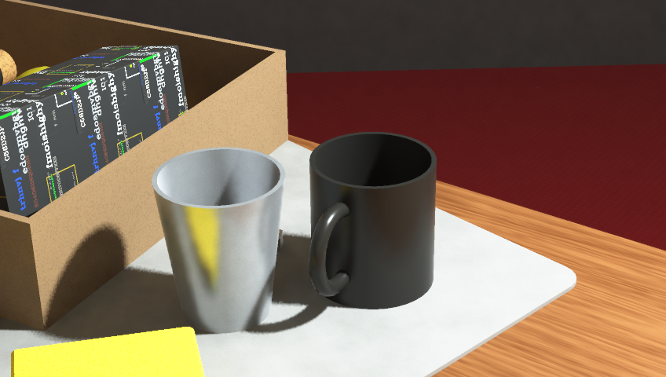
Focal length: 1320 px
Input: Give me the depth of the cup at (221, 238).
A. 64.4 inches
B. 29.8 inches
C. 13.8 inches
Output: B.
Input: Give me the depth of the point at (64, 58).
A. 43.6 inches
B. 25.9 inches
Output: A.
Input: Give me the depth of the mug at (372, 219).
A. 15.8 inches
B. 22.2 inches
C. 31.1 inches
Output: C.
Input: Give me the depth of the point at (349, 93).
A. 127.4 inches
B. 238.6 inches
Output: A.
